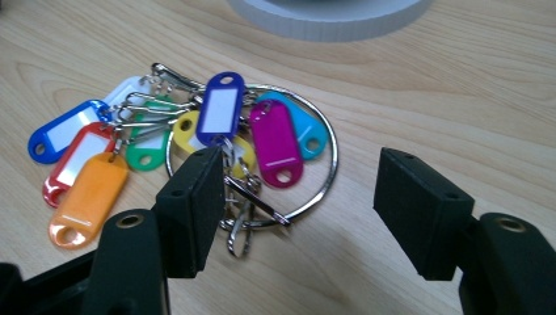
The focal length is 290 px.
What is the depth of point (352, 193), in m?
0.136
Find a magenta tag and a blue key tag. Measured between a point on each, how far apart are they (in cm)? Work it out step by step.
Magenta tag: at (274, 141), depth ≈ 14.2 cm
Blue key tag: at (51, 139), depth ≈ 15.3 cm
Gap in the image plane ≈ 12.0 cm
Depth gap = 15.3 - 14.2 = 1.1 cm
Total distance = sqrt(gap in the image plane^2 + depth gap^2) = sqrt(12.0^2 + 1.1^2) = 12.1 cm
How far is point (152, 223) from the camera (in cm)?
6.4
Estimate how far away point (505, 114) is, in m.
0.154
